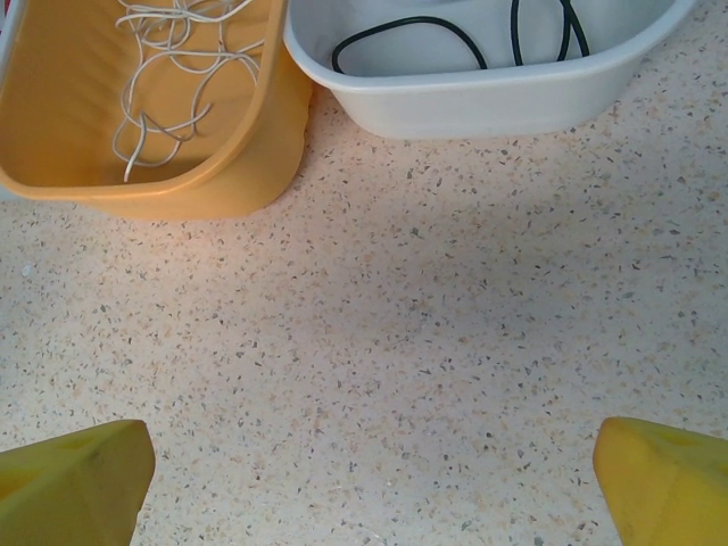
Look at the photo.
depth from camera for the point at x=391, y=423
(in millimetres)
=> 204 mm.
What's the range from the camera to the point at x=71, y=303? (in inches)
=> 10.6 in.
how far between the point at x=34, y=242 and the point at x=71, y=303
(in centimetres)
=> 5.7 cm.
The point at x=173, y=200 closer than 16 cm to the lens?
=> Nope.
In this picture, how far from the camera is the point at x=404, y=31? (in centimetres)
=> 24.6 cm.
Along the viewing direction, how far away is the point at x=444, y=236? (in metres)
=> 0.218 m.
